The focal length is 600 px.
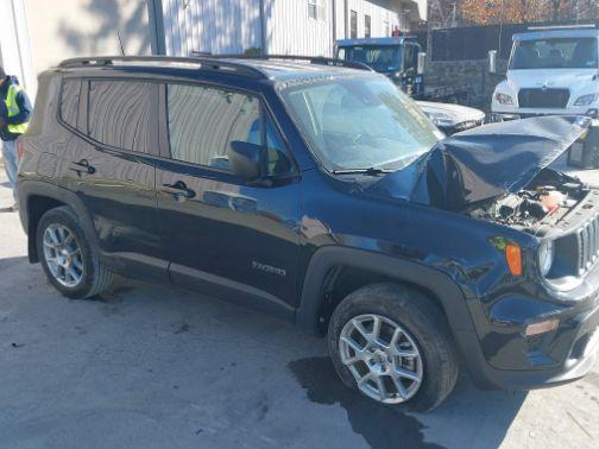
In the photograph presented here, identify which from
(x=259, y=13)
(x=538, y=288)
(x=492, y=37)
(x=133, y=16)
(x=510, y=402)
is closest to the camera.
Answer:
(x=538, y=288)

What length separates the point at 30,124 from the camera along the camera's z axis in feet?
16.6

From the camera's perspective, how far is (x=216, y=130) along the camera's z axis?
12.6ft

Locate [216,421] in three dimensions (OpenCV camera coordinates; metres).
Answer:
(-0.46, 1.10, 3.32)

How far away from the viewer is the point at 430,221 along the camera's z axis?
304cm

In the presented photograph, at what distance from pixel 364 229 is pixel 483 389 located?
107cm

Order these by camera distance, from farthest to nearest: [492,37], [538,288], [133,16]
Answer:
[492,37] → [133,16] → [538,288]

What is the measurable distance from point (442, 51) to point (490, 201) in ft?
76.7

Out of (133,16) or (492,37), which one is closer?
(133,16)

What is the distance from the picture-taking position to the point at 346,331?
3.43 meters

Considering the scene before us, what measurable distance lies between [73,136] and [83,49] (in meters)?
8.19

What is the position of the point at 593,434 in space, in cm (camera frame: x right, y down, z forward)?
(160, 114, 313)

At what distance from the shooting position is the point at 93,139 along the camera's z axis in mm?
4514

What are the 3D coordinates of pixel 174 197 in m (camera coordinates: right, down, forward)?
(-0.83, -0.18, 4.00)

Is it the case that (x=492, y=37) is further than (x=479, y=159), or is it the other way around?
(x=492, y=37)

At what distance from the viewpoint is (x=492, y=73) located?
1440cm

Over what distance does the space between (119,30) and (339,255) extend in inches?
430

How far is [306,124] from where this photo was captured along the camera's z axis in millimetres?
3625

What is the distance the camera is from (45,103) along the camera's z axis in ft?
16.1

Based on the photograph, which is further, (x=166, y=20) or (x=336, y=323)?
(x=166, y=20)

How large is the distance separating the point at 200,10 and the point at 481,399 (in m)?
13.3

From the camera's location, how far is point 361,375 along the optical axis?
137 inches

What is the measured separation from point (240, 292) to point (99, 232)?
4.69ft
